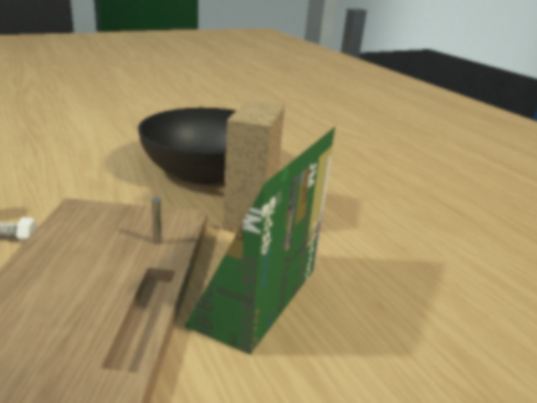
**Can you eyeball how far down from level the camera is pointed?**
27 deg

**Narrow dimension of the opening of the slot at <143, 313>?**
2 centimetres

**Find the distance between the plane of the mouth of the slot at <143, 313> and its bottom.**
1 centimetre

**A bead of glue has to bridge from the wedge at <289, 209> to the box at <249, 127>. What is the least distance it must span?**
2 centimetres

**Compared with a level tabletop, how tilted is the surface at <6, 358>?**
0 deg

